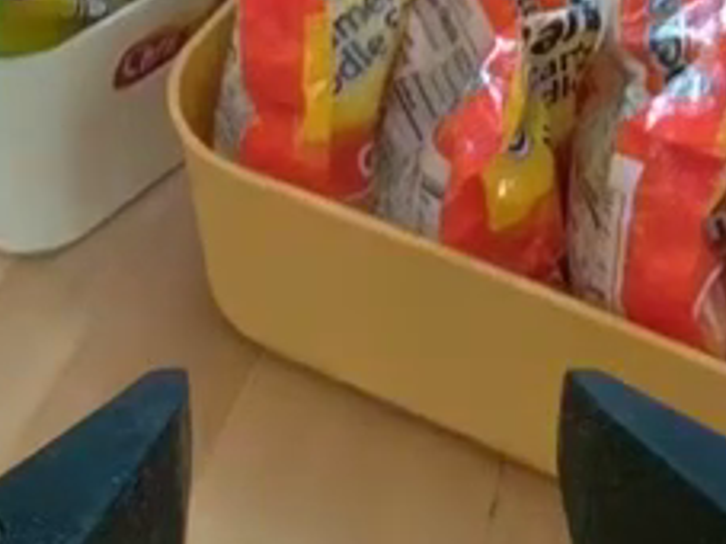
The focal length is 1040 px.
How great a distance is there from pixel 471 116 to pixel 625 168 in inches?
1.32

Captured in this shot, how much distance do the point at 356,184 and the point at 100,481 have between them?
0.577 ft

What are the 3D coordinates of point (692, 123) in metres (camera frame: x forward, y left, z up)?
(0.214, -0.066, 0.030)

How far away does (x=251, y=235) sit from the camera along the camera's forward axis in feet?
0.83

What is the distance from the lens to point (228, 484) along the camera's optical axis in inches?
10.72

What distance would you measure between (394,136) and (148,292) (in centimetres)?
10.4

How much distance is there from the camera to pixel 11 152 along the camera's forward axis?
0.905ft

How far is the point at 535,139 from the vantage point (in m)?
0.24

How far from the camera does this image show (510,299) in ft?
0.75

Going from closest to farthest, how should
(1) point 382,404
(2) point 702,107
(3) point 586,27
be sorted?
(2) point 702,107, (3) point 586,27, (1) point 382,404

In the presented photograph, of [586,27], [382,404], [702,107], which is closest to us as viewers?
[702,107]

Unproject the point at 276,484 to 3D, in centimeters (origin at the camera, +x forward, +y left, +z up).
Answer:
(27.5, 2.3, -5.6)

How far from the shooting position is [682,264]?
8.84 inches

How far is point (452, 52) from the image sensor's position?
9.35 inches

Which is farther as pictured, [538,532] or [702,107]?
[538,532]

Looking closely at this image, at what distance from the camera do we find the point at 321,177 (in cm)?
24.2

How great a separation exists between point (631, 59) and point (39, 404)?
17.7 centimetres

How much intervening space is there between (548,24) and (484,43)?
0.071 feet

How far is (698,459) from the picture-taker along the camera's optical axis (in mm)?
86

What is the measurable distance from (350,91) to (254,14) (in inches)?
1.19

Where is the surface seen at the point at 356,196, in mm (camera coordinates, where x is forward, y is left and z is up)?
(249, 2, 18)

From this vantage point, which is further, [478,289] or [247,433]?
[247,433]

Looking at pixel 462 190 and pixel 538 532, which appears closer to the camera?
pixel 462 190
